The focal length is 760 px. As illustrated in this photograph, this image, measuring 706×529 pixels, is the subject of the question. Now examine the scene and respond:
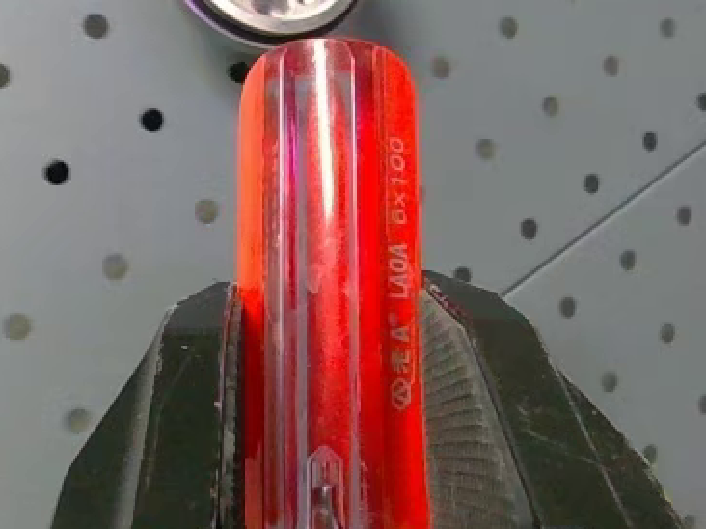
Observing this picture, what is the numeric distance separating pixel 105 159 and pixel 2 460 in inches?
2.74

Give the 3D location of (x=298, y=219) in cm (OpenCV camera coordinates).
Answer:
(-0.7, -0.6, 9.7)

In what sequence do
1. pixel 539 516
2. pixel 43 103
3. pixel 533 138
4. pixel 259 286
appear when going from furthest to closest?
pixel 533 138
pixel 43 103
pixel 259 286
pixel 539 516

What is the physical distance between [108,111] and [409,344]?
4.00 inches

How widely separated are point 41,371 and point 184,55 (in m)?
0.079

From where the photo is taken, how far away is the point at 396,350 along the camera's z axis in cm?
9.7

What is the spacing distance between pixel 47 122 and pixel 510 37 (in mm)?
125

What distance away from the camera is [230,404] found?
0.073 m

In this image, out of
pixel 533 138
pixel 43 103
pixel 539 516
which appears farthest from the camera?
pixel 533 138

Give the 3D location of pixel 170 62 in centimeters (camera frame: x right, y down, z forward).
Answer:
(-4.2, -4.7, 17.0)

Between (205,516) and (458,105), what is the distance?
15.8 centimetres

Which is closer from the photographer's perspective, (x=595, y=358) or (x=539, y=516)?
(x=539, y=516)

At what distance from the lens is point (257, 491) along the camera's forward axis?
9.5cm

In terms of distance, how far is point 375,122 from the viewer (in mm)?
100

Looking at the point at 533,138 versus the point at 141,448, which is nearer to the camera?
the point at 141,448

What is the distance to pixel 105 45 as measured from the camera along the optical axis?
0.540 ft

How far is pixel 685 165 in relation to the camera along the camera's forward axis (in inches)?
9.15

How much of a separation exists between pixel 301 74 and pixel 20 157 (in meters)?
0.087

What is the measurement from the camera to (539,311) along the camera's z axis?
0.696 ft

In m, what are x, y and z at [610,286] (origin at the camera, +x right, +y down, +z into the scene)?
(0.070, 0.006, 0.220)

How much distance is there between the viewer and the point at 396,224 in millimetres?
100

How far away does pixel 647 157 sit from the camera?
0.227 m

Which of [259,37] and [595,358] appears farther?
[595,358]
